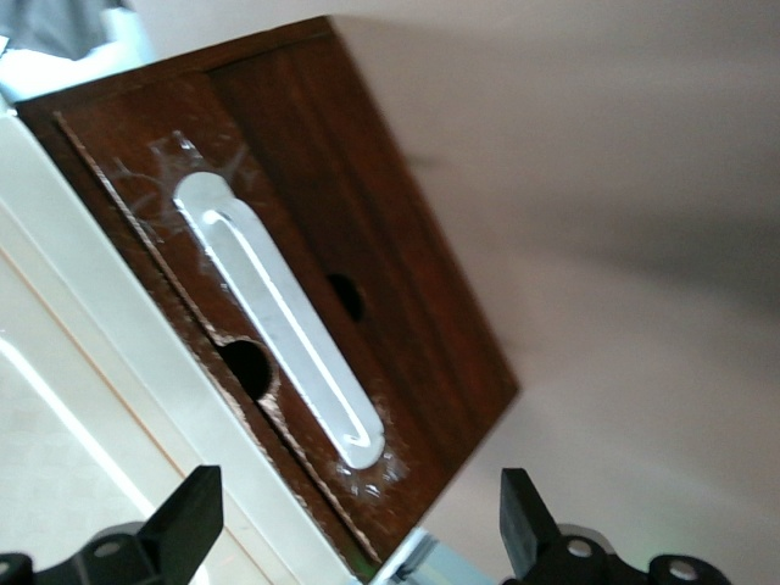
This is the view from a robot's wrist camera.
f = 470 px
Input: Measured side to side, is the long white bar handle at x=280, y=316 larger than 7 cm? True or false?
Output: false
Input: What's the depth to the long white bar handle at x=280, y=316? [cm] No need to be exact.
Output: 28 cm
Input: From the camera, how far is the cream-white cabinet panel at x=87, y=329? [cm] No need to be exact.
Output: 26 cm
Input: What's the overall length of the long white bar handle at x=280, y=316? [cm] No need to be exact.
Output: 21 cm
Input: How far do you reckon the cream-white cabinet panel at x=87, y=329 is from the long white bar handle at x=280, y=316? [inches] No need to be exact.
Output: 4 in
